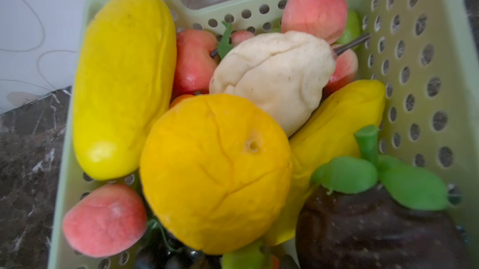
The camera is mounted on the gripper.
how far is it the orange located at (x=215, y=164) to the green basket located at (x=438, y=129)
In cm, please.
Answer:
approx. 9.9cm
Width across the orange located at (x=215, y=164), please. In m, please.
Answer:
approx. 0.066m
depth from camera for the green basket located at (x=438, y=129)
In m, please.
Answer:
approx. 0.083m
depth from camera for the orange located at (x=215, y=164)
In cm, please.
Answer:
approx. 7.6cm
